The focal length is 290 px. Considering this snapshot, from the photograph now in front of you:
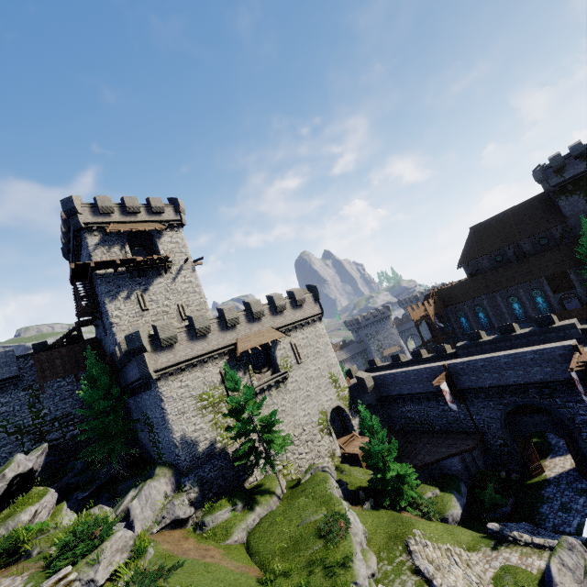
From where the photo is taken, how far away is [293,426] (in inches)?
1126

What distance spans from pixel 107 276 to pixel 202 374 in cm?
1371

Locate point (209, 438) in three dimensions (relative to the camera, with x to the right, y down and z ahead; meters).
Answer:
(-6.82, 11.82, 23.86)

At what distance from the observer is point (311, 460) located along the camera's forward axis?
27766 mm

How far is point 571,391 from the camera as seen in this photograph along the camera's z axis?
73.9 feet

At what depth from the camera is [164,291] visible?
102 ft

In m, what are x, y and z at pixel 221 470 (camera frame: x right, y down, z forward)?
(-5.65, 13.93, 23.03)

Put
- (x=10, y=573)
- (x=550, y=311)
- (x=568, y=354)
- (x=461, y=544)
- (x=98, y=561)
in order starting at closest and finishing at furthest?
(x=98, y=561) → (x=10, y=573) → (x=461, y=544) → (x=568, y=354) → (x=550, y=311)

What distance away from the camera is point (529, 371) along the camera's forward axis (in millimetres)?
23969

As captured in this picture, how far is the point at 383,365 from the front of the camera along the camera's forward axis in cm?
3903

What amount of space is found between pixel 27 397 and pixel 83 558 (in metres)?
25.0

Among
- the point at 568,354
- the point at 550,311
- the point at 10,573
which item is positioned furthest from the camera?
the point at 550,311

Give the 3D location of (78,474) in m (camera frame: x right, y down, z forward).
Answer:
(-18.92, 15.93, 25.81)

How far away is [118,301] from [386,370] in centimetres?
3240

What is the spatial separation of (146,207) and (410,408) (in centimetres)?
3726

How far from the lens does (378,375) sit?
35.1 m

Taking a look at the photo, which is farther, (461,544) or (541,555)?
(461,544)

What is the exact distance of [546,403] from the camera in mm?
23969

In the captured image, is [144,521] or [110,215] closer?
[144,521]

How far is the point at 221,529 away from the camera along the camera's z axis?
19078 mm

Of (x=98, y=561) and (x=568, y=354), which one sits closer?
(x=98, y=561)

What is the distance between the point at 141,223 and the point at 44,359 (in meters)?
16.9

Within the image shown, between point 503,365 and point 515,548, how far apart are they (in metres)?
12.8
